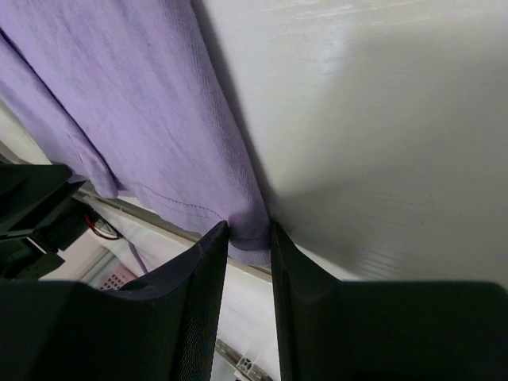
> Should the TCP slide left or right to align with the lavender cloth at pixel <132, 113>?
left
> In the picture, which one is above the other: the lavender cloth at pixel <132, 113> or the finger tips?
the lavender cloth at pixel <132, 113>
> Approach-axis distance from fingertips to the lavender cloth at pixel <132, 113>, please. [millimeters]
34 mm
